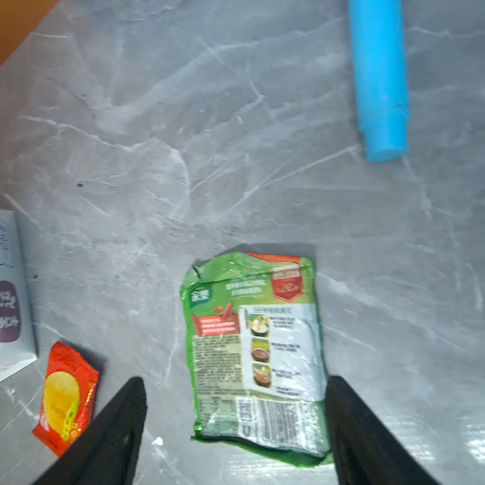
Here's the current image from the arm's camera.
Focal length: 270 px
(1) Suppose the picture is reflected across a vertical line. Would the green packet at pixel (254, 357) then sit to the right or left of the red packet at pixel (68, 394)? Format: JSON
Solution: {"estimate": "left"}
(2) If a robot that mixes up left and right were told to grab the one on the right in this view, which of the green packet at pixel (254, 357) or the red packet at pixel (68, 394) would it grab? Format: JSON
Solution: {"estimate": "the red packet"}
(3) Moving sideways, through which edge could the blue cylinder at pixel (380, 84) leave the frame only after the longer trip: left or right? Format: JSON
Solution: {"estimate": "left"}
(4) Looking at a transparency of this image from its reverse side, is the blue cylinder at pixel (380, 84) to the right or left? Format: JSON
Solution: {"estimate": "left"}
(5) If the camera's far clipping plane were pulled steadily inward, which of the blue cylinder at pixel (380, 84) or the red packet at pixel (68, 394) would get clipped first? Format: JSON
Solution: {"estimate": "the red packet"}
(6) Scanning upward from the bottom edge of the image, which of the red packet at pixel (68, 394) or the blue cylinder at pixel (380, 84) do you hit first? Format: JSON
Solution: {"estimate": "the red packet"}
